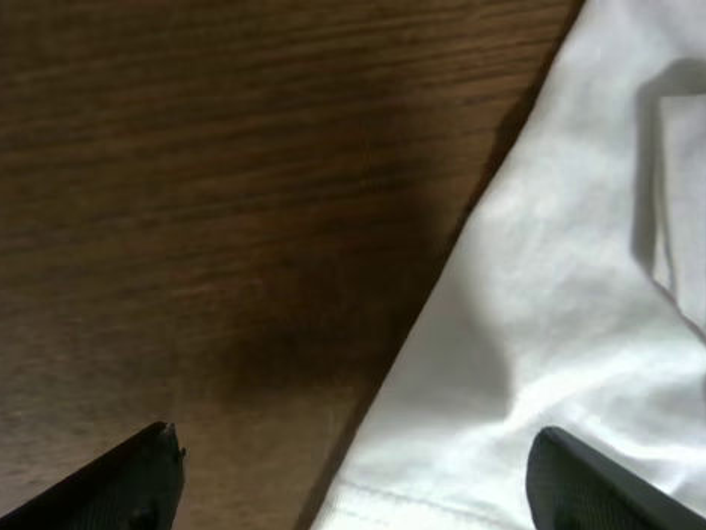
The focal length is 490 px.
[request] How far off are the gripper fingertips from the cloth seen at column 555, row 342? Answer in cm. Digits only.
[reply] 5.0
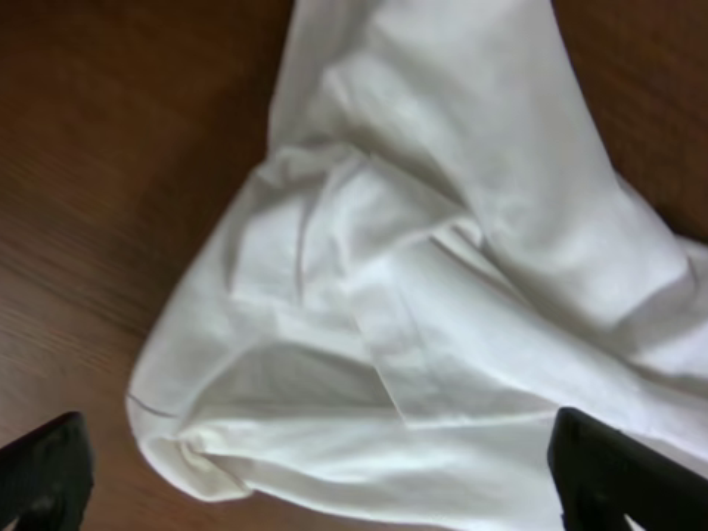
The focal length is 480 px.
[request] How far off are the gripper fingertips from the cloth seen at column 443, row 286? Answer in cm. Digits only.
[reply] 11.3
